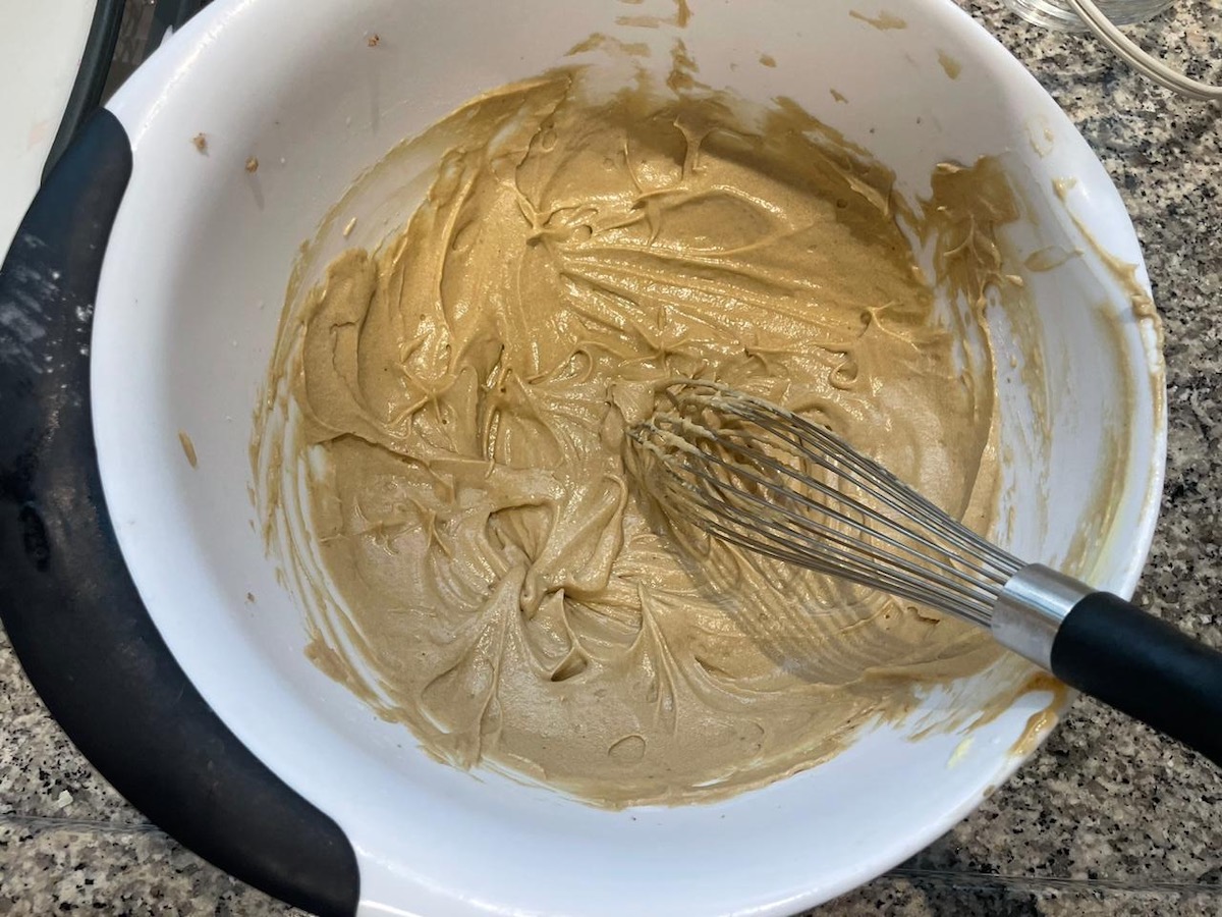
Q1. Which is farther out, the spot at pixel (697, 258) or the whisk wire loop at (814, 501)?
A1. The spot at pixel (697, 258), it's more distant.

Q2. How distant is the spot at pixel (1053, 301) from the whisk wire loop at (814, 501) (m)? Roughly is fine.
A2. It comes to 0.09 meters.

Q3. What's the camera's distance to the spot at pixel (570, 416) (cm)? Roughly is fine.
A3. The spot at pixel (570, 416) sits about 40 centimeters away.

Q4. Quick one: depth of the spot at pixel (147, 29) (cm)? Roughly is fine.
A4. The spot at pixel (147, 29) sits about 40 centimeters away.

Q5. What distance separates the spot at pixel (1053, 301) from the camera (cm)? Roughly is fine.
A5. 34 centimeters, roughly.

